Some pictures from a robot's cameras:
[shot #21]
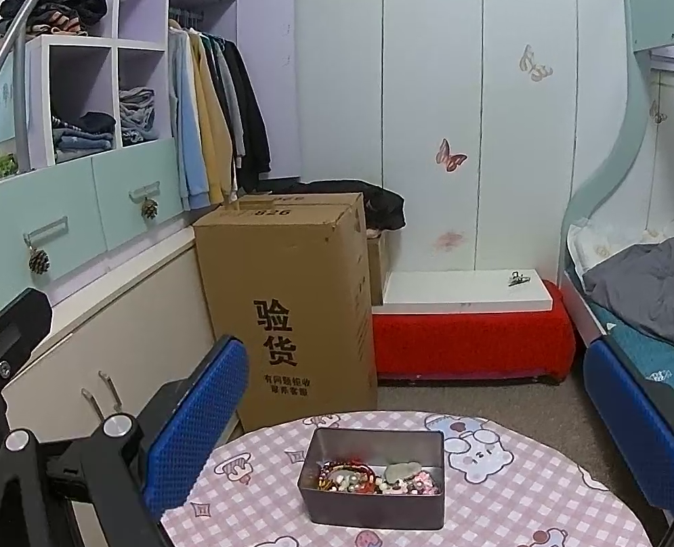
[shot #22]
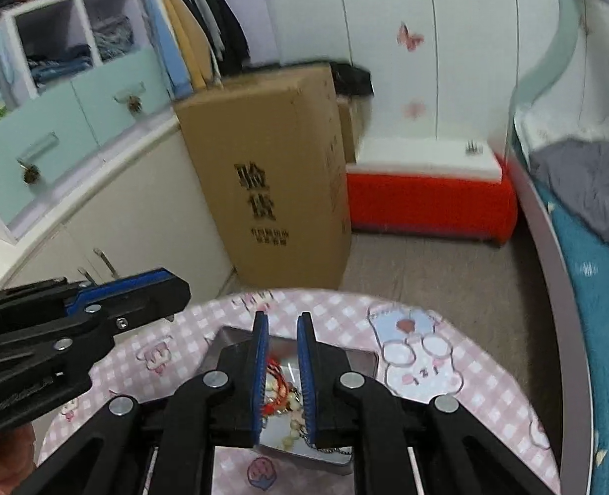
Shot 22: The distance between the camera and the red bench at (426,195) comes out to 118.9 cm.
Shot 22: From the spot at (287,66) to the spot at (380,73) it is 42.9 cm.
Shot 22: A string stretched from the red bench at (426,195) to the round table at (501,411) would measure 108.9 cm.
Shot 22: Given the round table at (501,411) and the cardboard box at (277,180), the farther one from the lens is the cardboard box.
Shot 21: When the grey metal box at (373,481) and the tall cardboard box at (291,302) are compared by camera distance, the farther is the tall cardboard box.
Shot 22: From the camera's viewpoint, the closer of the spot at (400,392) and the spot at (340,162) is the spot at (400,392).
